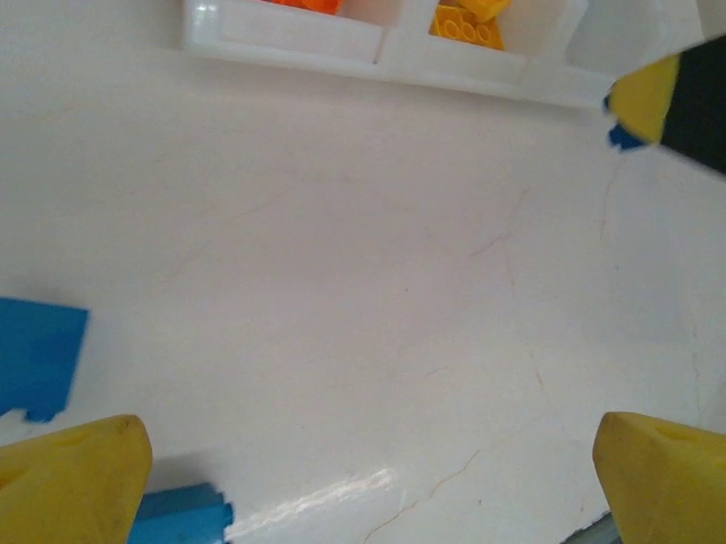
**I'm trying to tell which is farther from the camera, the point at (x=381, y=315) or the point at (x=661, y=399).**
Of the point at (x=381, y=315) and the point at (x=661, y=399), the camera is farther from the point at (x=661, y=399).

**I'm trying to tell which is farther from the camera, the point at (x=642, y=527) or the point at (x=119, y=117).**
Of the point at (x=642, y=527) and the point at (x=119, y=117), the camera is farther from the point at (x=119, y=117).

**I'm trying to tell which is farther from the camera, the point at (x=275, y=363) or the point at (x=345, y=143).**
Of the point at (x=275, y=363) and the point at (x=345, y=143), the camera is farther from the point at (x=345, y=143).

**How far does the camera sit from the point at (x=676, y=496), in inches? Round it.**
Seen from the camera, the point at (x=676, y=496) lies at a depth of 3 inches.

**How long would a straight line from the point at (x=275, y=363) to the point at (x=676, y=496) be, in inches? Round it.**
Between the point at (x=275, y=363) and the point at (x=676, y=496), the distance is 8 inches.

**dist the point at (x=642, y=527) to the point at (x=345, y=143), in inches? Round it.**
The estimated distance from the point at (x=345, y=143) to the point at (x=642, y=527) is 9 inches.

